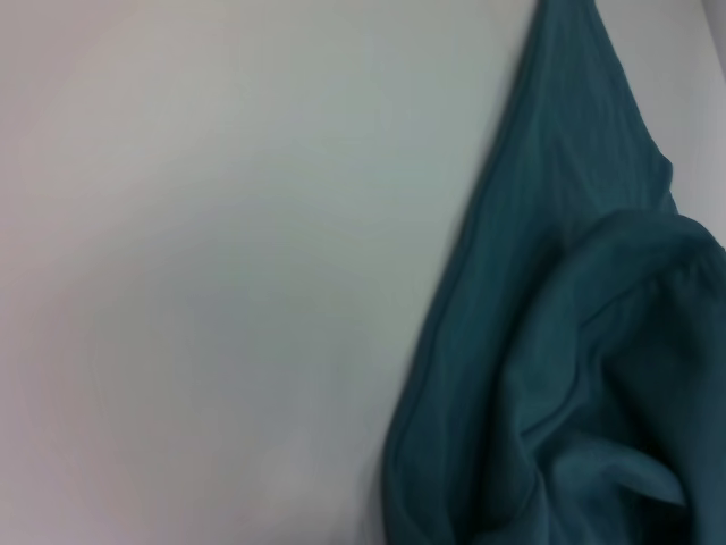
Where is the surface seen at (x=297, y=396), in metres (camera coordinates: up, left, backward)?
(-0.030, 0.014, -0.173)

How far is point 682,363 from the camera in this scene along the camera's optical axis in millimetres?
306

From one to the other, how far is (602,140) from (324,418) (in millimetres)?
295

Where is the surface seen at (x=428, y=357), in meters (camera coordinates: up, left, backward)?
(-0.026, -0.023, -0.223)

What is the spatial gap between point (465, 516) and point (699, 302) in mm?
158

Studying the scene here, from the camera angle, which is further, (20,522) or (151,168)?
(151,168)

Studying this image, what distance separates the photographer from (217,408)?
15.3 cm

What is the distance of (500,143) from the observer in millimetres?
291

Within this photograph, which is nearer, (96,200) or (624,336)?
(96,200)

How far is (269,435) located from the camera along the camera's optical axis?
0.537ft

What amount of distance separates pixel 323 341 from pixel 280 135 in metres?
0.056

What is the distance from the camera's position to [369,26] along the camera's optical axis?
0.227 meters

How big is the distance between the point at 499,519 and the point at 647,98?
39.2 cm

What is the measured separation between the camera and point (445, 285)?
240mm

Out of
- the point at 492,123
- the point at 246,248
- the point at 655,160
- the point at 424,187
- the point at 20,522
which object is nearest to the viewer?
the point at 20,522

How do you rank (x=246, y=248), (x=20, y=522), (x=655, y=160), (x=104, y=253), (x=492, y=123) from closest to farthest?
(x=20, y=522) → (x=104, y=253) → (x=246, y=248) → (x=492, y=123) → (x=655, y=160)

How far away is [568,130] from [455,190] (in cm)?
13.1

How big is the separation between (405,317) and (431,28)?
11.6cm

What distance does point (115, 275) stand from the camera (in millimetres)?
138

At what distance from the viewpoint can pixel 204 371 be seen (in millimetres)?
151

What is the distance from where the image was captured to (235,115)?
17.1 centimetres

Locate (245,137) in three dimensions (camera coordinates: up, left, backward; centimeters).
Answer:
(3.5, 2.7, -17.3)

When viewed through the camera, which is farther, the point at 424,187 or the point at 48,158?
the point at 424,187
